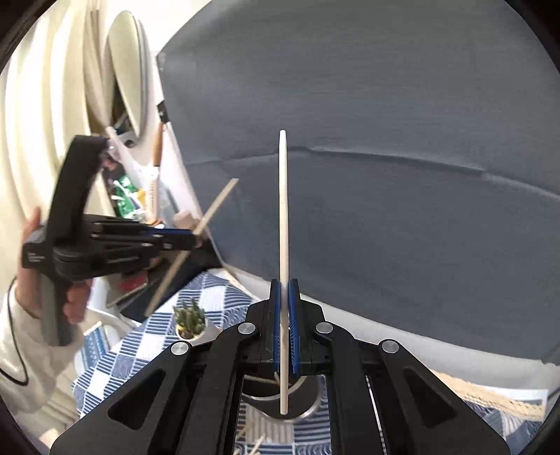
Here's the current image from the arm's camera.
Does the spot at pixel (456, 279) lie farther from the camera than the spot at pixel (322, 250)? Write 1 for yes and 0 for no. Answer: 0
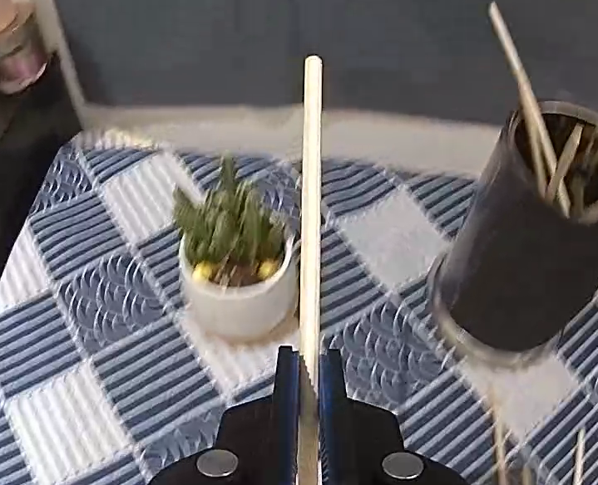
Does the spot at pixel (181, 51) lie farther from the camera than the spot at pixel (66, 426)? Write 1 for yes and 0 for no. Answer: 1
